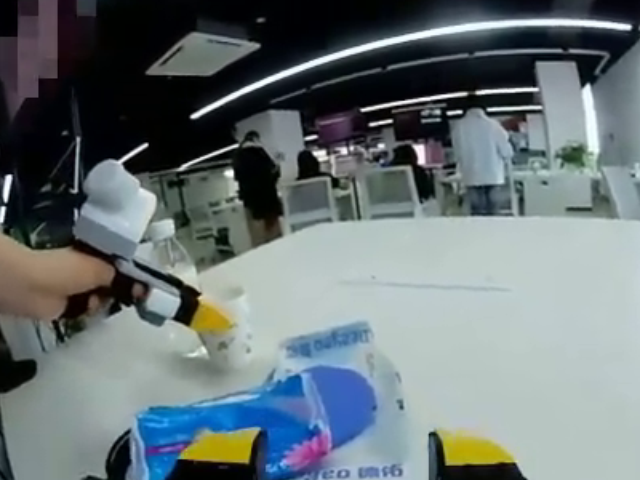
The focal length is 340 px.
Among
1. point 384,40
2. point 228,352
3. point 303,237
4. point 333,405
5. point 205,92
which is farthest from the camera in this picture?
point 205,92

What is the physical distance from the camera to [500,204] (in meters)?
2.51

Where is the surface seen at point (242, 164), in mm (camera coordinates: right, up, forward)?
(-910, 908, 3867)

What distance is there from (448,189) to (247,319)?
10.634 ft

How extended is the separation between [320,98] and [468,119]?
385.7 cm

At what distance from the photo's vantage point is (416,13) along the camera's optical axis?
323.1 centimetres

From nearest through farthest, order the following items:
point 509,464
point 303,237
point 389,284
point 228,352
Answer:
point 509,464 < point 228,352 < point 389,284 < point 303,237

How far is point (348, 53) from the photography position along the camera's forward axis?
13.025 ft

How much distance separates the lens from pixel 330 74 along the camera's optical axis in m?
5.09

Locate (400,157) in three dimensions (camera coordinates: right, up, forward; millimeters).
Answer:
(705, 748, 2909)

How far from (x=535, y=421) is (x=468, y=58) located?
17.998ft

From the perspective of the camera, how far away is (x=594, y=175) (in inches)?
88.86

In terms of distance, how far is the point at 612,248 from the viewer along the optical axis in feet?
1.66

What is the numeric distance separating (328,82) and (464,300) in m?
5.51

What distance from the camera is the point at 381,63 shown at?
189.21 inches

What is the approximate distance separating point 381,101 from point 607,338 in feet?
19.18

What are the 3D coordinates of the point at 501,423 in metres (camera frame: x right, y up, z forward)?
(0.135, -0.133, 0.199)

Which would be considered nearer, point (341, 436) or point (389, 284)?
point (341, 436)

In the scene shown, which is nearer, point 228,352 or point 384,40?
point 228,352

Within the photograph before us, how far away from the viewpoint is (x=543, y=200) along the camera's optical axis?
8.069 feet

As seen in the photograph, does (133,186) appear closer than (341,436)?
No

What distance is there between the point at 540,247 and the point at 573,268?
140 mm

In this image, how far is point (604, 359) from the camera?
22.5 centimetres
